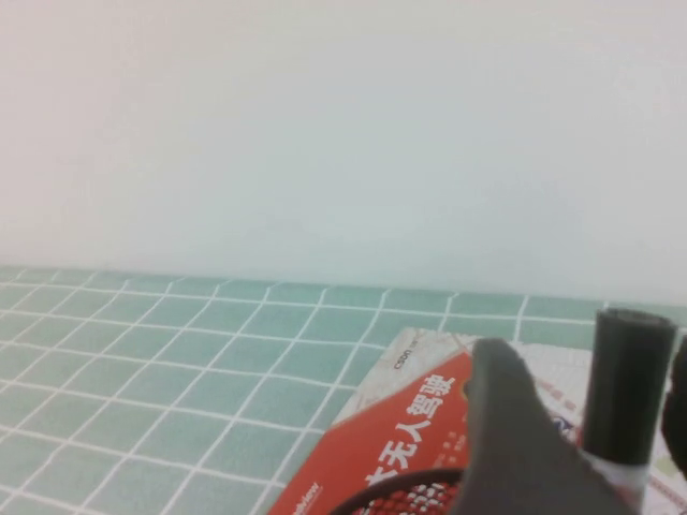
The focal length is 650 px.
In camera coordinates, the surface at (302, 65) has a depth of 44 cm.
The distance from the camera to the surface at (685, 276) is 41 cm.
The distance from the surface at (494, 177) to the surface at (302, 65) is 15 cm.
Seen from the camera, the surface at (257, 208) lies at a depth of 52 cm.
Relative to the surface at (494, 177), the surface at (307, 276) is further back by 11 cm.
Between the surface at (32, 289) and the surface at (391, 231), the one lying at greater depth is the surface at (32, 289).
